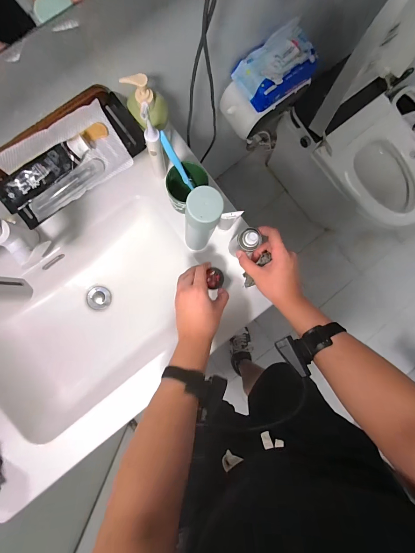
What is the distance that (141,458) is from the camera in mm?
331

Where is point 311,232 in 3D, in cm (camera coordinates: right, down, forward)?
(51.1, -21.6, 133.8)

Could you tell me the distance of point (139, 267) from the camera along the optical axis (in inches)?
29.08

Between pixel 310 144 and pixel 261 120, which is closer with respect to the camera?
pixel 261 120

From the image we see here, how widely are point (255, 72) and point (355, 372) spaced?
66.5cm

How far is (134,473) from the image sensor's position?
32.0 centimetres

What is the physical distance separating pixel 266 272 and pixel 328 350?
164mm

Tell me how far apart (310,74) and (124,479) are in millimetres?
887

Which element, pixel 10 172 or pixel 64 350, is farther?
pixel 64 350

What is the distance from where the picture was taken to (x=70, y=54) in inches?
17.87

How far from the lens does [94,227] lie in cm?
67.3

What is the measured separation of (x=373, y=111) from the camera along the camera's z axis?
1032 mm

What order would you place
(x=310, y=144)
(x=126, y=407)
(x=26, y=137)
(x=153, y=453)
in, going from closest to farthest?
(x=153, y=453) → (x=26, y=137) → (x=126, y=407) → (x=310, y=144)

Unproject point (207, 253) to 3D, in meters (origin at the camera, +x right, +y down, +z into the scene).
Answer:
(0.001, -0.053, 0.621)

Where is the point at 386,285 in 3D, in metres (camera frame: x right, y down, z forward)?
(0.986, 0.050, 1.495)

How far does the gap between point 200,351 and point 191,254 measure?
0.240 meters

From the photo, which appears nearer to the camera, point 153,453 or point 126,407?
point 153,453

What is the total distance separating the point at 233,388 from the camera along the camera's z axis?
1.337 meters

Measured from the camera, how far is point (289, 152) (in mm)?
1148

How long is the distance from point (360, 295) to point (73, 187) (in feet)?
5.163

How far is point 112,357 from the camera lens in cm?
71.6

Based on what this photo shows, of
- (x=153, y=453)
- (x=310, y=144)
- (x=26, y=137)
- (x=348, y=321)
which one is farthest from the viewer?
(x=348, y=321)

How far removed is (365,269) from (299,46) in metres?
1.229
